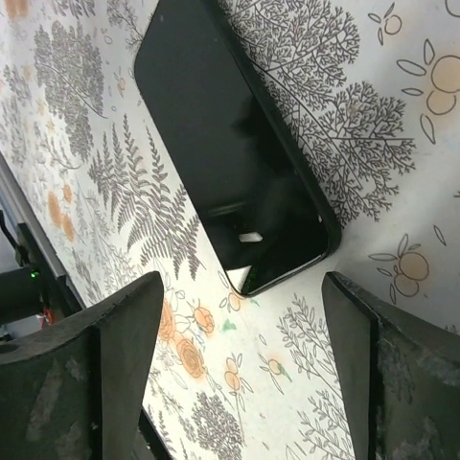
my fingertips and the black phone case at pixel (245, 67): how far apart, in meters?
0.088
